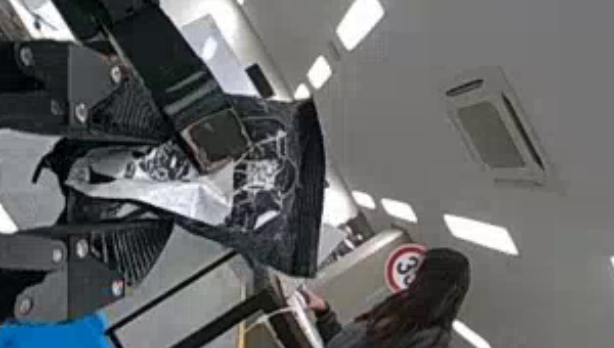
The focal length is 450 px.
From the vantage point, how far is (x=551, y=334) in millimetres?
4242

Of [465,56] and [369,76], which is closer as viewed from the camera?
[465,56]

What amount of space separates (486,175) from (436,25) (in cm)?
132.5

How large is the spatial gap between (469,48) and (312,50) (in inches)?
129.14

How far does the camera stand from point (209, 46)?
295.71 inches

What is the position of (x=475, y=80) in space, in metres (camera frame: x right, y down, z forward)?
(1.195, -0.660, 3.136)

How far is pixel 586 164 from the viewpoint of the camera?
260.8cm

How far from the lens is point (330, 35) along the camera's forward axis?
5.186m

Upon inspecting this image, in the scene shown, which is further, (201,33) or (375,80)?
(201,33)

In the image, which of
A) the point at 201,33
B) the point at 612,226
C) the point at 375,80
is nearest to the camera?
the point at 612,226

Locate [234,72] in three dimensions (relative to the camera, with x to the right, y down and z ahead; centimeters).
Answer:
(-123.3, -171.7, 756.3)

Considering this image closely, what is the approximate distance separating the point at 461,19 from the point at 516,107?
0.684 m

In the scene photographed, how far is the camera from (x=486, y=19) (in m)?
2.721

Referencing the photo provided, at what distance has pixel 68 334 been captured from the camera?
473mm

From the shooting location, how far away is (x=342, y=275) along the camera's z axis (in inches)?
271.39

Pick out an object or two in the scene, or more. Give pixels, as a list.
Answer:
- white label [275, 185]

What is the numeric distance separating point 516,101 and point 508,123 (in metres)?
0.240

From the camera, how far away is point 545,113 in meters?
2.688
